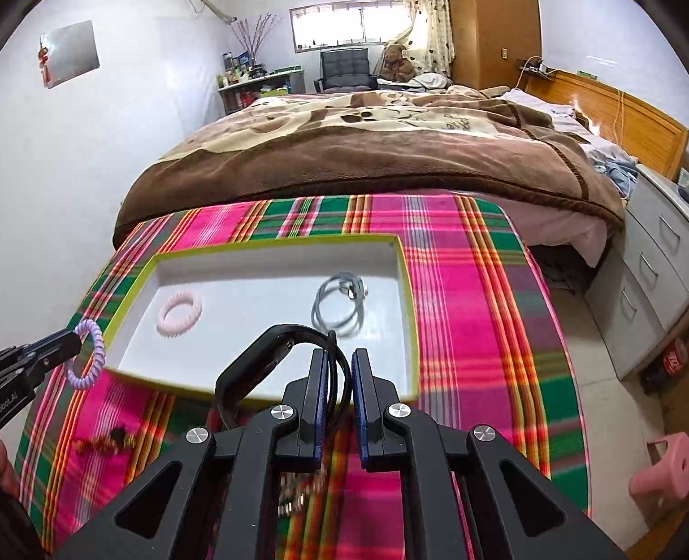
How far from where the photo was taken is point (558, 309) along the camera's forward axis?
76.6 centimetres

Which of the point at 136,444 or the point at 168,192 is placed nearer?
the point at 136,444

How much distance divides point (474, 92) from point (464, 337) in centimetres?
152.2

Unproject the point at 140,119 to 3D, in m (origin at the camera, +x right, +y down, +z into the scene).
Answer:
(-1.319, -1.067, 1.202)

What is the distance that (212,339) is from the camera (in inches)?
8.62

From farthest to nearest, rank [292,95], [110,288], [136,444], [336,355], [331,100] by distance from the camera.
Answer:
[292,95] > [331,100] > [110,288] > [136,444] > [336,355]

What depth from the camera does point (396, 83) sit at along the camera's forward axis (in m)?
1.930

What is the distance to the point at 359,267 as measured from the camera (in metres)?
0.261

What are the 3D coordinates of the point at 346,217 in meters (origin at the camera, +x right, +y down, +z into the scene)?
(0.003, -0.076, 0.330)

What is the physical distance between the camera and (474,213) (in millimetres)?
316

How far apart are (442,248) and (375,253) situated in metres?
0.078

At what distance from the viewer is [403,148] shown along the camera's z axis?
2.166 ft

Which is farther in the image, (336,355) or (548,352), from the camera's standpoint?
(548,352)

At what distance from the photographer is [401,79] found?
6.485 ft

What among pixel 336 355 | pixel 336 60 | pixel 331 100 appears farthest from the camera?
pixel 336 60

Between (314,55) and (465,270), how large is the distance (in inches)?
114.17

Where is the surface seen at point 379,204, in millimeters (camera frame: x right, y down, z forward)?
(46, -97, 346)

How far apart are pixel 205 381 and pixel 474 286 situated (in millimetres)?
248

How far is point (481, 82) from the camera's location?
57.16 inches

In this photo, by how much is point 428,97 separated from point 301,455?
55.53 inches

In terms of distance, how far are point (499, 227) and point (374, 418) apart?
304mm

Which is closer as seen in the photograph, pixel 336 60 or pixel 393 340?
pixel 393 340

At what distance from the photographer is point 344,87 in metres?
2.036
